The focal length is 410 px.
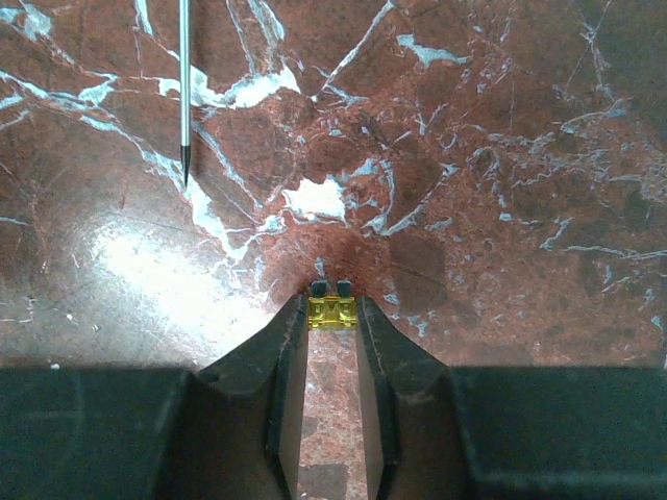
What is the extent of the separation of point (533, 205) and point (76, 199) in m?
0.15

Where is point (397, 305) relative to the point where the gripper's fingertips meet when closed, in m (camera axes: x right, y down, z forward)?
(0.028, 0.002, 0.004)

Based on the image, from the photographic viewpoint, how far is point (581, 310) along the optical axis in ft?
0.51

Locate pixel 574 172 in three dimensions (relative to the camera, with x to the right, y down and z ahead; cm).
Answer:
(8.0, -2.7, 13.7)

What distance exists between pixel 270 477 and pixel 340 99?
4.10 inches

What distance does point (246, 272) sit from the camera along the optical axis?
14.6cm

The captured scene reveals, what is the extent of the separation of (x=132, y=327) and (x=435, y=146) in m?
0.13

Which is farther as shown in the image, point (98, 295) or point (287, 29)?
point (98, 295)

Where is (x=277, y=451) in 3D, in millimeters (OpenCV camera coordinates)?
(-9, 30, 62)

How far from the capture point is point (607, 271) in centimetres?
15.0

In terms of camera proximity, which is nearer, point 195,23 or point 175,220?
point 195,23

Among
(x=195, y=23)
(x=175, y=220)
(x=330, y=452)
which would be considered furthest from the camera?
(x=330, y=452)

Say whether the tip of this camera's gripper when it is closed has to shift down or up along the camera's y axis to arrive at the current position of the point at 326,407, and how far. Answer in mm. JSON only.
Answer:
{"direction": "down", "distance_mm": 46}

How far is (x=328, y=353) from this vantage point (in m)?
0.16

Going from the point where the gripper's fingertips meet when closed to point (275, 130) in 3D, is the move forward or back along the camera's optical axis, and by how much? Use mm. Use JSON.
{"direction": "back", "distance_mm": 20}

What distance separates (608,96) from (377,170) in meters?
0.08

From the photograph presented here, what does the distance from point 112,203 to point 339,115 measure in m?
0.08

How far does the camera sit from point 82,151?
0.426 feet

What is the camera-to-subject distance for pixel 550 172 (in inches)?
5.37

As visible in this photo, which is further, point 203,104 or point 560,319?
point 560,319

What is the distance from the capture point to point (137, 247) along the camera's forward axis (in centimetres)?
14.2

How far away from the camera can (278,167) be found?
0.437 feet

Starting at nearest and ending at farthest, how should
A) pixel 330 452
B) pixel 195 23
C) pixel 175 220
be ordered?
pixel 195 23, pixel 175 220, pixel 330 452

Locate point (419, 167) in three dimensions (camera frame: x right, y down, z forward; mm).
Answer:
(27, -28, 134)

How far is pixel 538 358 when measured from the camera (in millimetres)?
163

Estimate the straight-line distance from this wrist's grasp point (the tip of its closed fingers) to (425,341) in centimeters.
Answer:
4.4
